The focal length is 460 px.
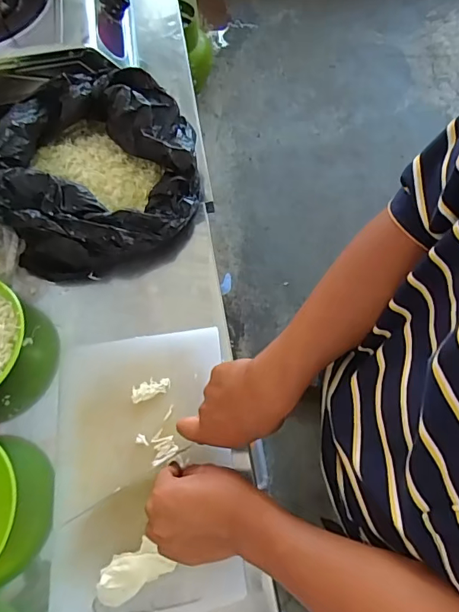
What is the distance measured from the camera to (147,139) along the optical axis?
2.044ft

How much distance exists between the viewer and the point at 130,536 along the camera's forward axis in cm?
53.9

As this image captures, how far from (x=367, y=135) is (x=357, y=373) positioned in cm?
141.3

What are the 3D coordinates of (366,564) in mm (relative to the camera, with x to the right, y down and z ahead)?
(108, 199, 377)

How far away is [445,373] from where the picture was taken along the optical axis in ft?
1.03

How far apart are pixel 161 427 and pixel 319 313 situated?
10.62 inches

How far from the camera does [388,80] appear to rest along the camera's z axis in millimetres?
1654

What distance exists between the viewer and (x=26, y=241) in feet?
2.04

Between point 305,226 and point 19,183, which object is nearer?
point 19,183

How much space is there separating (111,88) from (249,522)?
57.4 centimetres

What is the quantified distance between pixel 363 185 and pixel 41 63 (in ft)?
3.70

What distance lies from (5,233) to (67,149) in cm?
15.0

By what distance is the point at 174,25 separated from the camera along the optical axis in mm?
790

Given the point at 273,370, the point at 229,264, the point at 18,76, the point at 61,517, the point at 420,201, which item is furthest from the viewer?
the point at 229,264

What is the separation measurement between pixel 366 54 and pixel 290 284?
3.411ft

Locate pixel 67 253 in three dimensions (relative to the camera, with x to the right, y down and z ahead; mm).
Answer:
(-214, -74, 618)

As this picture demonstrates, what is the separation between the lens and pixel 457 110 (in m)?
1.61

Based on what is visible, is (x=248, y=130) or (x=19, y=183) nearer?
(x=19, y=183)

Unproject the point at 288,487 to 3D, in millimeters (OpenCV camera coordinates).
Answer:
(161, 473, 1278)

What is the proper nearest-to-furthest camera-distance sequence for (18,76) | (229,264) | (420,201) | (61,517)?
(420,201) → (61,517) → (18,76) → (229,264)

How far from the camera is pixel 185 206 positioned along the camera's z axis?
66.4 cm

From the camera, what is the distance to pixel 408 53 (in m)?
1.71

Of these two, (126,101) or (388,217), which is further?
(126,101)
